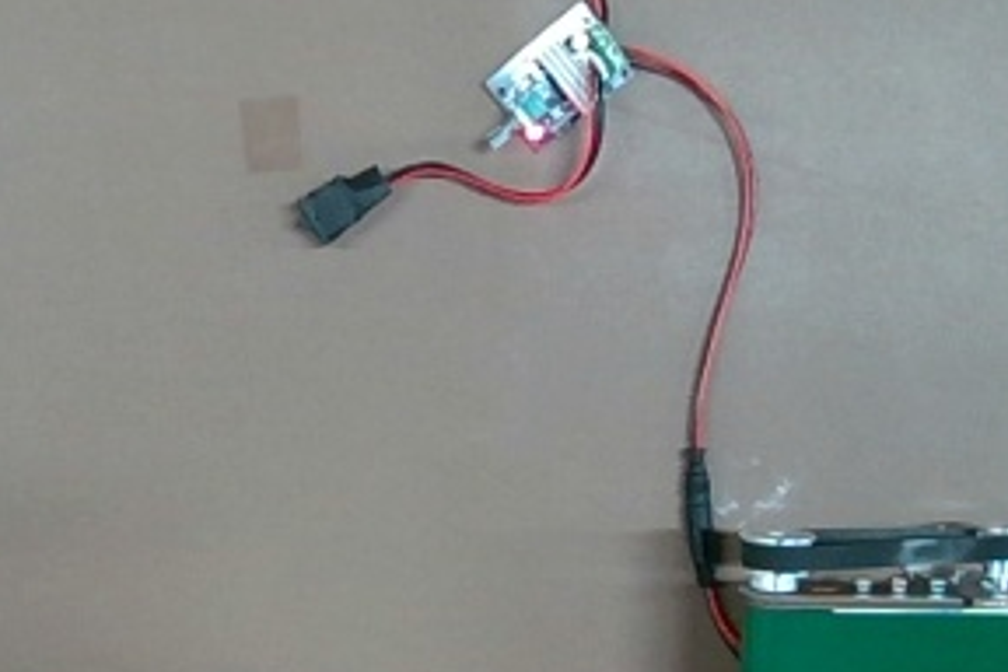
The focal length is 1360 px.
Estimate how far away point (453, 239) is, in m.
0.56
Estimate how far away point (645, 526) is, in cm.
57.8
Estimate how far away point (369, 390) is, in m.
0.57
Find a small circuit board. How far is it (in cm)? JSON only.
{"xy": [572, 64], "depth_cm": 54.2}
